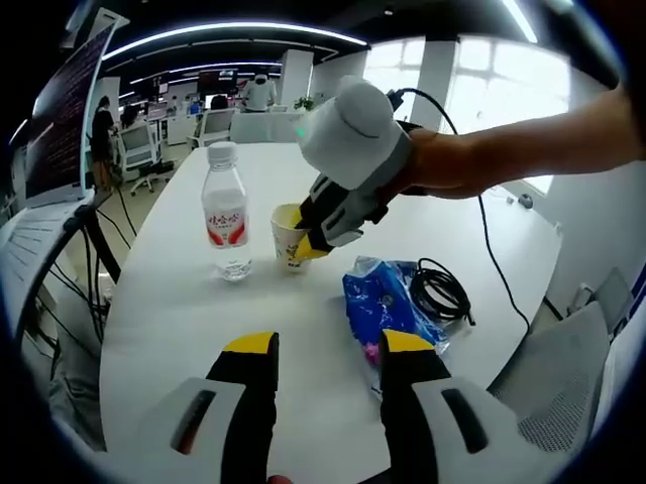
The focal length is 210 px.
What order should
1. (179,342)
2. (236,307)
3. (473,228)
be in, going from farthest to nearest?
(473,228) > (236,307) > (179,342)

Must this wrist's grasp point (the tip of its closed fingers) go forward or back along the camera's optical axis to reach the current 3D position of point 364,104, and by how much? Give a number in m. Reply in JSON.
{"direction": "back", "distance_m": 0.017}

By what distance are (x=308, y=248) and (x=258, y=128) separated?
1.065 m

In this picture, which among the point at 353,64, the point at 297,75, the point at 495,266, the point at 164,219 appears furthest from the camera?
the point at 297,75

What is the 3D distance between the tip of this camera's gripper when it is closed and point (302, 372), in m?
0.106

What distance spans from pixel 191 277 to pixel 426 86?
3.623 meters

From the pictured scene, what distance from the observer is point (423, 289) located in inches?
10.93

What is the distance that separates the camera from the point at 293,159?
76.1 centimetres

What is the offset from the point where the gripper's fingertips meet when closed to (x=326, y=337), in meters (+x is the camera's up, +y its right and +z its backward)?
(-0.059, -0.001, -0.100)

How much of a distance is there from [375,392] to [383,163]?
20.2cm

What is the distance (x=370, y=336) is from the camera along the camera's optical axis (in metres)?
0.210

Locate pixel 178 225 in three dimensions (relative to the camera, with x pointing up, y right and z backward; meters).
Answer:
(0.030, -0.297, -0.340)

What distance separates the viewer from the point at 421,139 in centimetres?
14.2

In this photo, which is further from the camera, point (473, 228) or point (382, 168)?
point (473, 228)

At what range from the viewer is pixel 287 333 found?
22.0 cm

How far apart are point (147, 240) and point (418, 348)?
435mm

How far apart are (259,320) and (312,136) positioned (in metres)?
0.202

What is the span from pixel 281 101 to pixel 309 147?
5907 millimetres

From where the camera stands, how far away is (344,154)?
0.439 ft

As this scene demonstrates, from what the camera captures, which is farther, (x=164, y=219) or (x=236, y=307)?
(x=164, y=219)

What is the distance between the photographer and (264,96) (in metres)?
2.181

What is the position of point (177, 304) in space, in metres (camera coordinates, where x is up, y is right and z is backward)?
(-0.081, -0.196, -0.213)

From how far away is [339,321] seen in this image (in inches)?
9.62

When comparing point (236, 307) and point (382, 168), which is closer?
point (382, 168)

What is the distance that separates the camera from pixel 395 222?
0.469 m

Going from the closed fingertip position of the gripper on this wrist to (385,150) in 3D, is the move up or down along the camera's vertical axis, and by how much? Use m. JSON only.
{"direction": "up", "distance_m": 0.112}

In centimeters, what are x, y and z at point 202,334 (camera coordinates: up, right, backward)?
(-10.6, -14.4, -19.2)
